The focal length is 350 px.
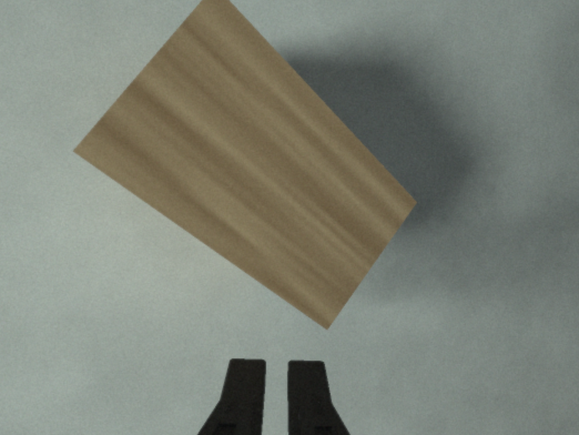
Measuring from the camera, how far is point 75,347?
4.93 inches

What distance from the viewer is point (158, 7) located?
0.119m

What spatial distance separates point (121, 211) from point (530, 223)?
22.6 centimetres

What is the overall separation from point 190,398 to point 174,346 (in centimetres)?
2.5

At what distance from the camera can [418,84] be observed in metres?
0.167

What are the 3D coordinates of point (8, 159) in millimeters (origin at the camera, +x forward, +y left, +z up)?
(109, 90, 19)

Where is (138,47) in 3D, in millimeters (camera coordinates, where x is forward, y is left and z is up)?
(119, 52, 59)

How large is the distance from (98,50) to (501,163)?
202 mm

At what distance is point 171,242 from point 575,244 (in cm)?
25.7

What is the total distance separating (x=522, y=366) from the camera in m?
0.234

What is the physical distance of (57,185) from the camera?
11.5 centimetres

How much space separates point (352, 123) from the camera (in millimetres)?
156

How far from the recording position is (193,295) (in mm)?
140

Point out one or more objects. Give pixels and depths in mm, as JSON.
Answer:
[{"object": "block", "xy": [251, 162], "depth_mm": 82}]

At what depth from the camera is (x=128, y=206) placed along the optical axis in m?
0.125
